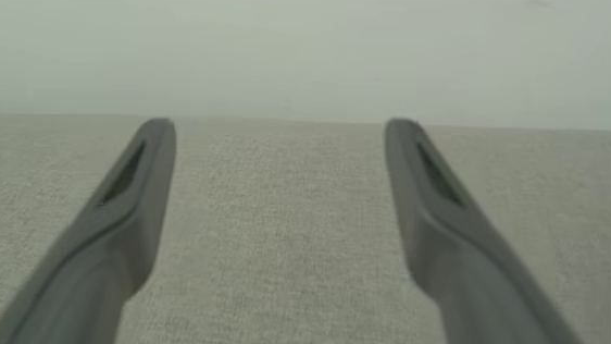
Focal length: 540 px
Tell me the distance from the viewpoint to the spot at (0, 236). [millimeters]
approximately 331 mm
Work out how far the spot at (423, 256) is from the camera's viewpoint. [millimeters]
approximately 87 mm
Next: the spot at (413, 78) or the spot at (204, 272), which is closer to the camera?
the spot at (204, 272)
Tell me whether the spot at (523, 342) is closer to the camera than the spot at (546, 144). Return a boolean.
true
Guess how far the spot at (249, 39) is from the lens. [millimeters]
approximately 610 mm
